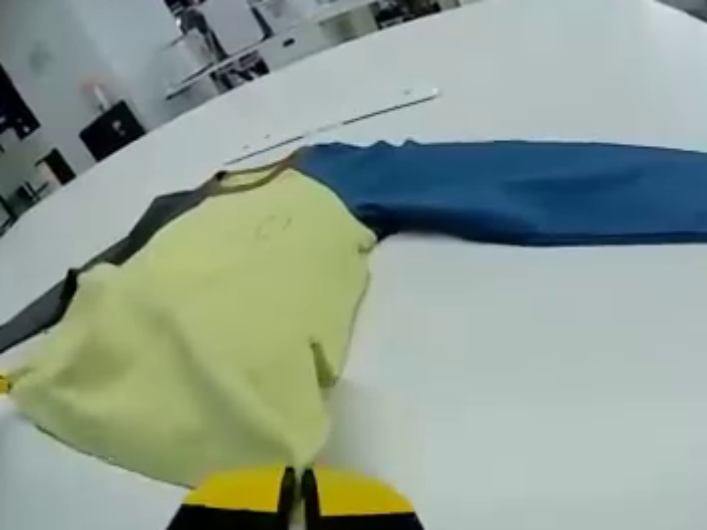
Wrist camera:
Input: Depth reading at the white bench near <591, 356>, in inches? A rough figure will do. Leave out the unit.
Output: 6
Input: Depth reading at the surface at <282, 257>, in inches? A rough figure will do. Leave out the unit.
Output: 11
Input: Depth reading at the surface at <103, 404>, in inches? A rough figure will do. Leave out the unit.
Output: 8
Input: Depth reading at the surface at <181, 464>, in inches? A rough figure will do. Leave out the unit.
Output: 7
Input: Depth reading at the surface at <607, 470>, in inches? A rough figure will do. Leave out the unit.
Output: 5
